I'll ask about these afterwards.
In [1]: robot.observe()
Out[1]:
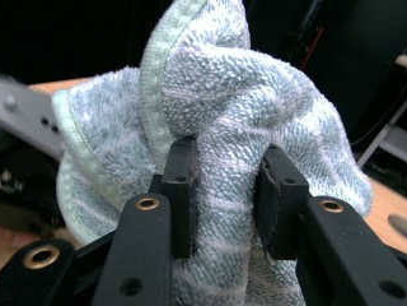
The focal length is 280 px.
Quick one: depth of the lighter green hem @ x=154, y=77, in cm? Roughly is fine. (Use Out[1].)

10

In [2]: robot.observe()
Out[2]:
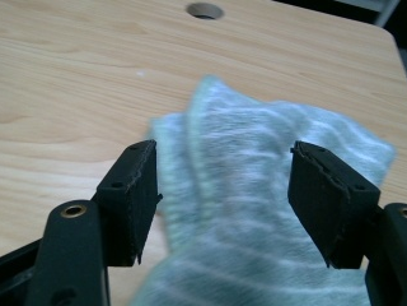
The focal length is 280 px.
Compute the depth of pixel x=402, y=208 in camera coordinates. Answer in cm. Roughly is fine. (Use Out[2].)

7

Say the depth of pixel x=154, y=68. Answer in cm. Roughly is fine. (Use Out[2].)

27

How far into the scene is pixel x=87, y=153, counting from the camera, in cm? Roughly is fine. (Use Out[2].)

19

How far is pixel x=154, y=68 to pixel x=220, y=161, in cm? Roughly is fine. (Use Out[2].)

13

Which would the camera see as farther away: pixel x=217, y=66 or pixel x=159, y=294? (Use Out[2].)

pixel x=217, y=66

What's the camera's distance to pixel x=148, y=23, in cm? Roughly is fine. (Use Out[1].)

130

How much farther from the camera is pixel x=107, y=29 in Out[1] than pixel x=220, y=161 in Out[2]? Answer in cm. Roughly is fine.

99

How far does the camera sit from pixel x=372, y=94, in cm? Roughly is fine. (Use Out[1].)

139

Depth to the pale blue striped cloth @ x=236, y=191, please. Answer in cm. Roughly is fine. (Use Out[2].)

17

